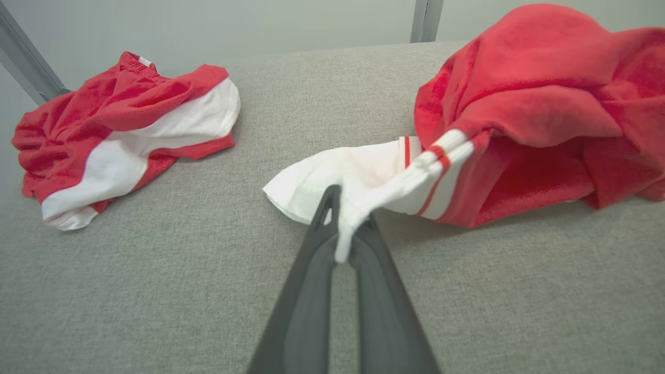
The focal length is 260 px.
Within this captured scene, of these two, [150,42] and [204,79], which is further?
[150,42]

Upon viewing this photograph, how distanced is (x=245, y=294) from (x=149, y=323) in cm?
5.6

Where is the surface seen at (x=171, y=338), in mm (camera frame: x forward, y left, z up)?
(136, 89, -88)

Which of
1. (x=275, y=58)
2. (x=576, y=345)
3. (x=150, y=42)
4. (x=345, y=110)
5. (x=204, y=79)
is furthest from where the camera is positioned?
(x=150, y=42)

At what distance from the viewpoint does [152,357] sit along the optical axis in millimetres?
131

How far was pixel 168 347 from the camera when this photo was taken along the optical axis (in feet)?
0.44

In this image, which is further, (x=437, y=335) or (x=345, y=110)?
(x=345, y=110)

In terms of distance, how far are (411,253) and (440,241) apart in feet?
0.07

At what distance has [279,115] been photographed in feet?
0.84

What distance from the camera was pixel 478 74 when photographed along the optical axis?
12.5 centimetres

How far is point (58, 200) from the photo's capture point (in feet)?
0.54

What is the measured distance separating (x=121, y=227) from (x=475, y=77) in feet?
0.81

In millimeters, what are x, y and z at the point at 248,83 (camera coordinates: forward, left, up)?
(314, 104, 120)

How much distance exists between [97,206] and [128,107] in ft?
0.26

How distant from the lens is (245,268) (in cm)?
15.7

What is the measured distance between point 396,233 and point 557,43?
0.451 ft

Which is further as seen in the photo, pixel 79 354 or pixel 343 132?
pixel 343 132

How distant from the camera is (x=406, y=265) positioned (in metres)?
0.15

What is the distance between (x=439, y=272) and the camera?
15.1 cm

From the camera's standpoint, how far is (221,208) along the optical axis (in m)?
0.18

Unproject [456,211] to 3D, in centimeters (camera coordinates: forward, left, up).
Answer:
(14.0, -6.9, -1.7)

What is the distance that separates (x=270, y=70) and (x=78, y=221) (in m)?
0.26

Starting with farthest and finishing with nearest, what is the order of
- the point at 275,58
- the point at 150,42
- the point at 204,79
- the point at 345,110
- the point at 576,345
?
the point at 150,42 > the point at 275,58 > the point at 345,110 > the point at 204,79 > the point at 576,345
